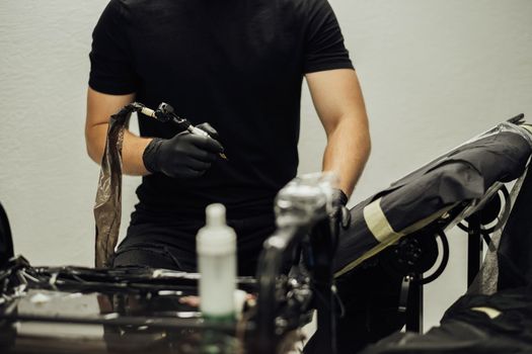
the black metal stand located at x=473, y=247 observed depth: 7.5 feet
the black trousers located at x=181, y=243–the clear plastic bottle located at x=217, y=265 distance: 2.8 feet
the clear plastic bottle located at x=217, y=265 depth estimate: 4.7 feet
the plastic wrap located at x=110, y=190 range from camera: 6.8 feet
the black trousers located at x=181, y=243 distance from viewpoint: 7.4 feet
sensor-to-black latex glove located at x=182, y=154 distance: 6.7 feet
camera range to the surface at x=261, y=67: 7.7 feet
